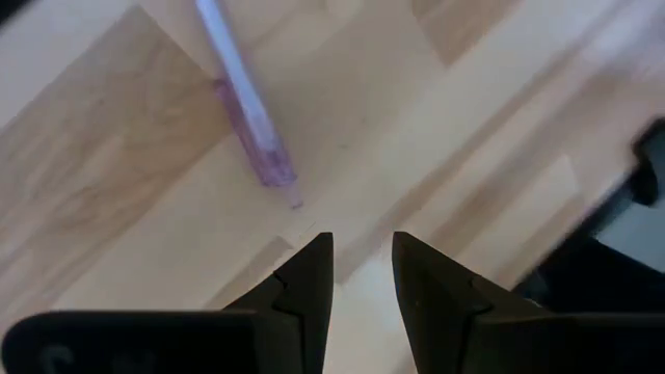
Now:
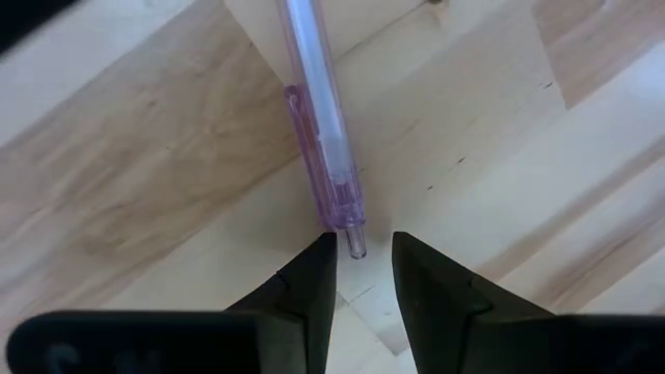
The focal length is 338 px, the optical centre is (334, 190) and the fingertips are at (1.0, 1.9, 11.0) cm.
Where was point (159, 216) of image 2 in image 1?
[122, 192]
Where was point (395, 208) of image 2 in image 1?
[318, 162]
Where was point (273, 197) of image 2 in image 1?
[216, 166]
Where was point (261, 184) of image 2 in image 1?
[204, 156]
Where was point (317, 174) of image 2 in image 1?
[249, 145]
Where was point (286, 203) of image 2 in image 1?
[227, 169]
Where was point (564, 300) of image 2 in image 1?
[469, 227]
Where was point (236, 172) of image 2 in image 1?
[181, 149]
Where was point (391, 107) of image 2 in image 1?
[298, 81]
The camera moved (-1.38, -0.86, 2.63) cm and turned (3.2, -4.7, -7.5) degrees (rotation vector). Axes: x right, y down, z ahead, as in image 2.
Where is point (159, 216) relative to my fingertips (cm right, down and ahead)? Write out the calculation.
Same point in image 1: (122, 192)
Lens distortion: small
Corrected for the turn = (122, 192) rotated by (-3.2, 4.7, 7.5) degrees = (159, 186)
Disparity in y = 186 - 216 = -30 px
Pixels from centre = 186 - 190 = -4 px
Depth = (focal length * move down - pixels from centre * move ahead) / disparity = (338 * (-0.86) - (-4) * 2.63) / (-30) = (-290.68 - (-10.52)) / (-30) = -280.16 / (-30) = 9.3 cm
Right of the camera = (x - centre x) * depth / focal length = (159 - 334) * 9.3 / 338 = -4.8 cm
Down from the camera = (y - centre y) * depth / focal length = (216 - 190) * 9.3 / 338 = 0.7 cm
From the fingertips = (right, down, depth) - fingertips = (-4.8, 0.7, 9.3) - (1.0, 1.9, 11.0) = (-5.8, -1.2, -1.7) cm
Between the fingers? no
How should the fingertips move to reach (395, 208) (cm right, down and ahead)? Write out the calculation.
Same point in image 1: (318, 162)
Lens distortion: small
Corrected for the turn = (318, 162) rotated by (-3.2, 4.7, 7.5) degrees = (348, 181)
Disparity in x = 348 - 395 = -47 px
Pixels from centre = 348 - 334 = 14 px
Depth = (focal length * move right - pixels from centre * move ahead) / disparity = (338 * (-1.38) - 14 * 2.63) / (-47) = (-466.44 - 36.82) / (-47) = -503.26 / (-47) = 10.7 cm
Right of the camera = (x - centre x) * depth / focal length = (395 - 334) * 10.7 / 338 = 1.9 cm
Down from the camera = (y - centre y) * depth / focal length = (208 - 190) * 10.7 / 338 = 0.6 cm
From the fingertips = (right, down, depth) - fingertips = (1.9, 0.6, 10.7) - (1.0, 1.9, 11.0) = (0.9, -1.3, -0.3) cm
Between the fingers? maybe
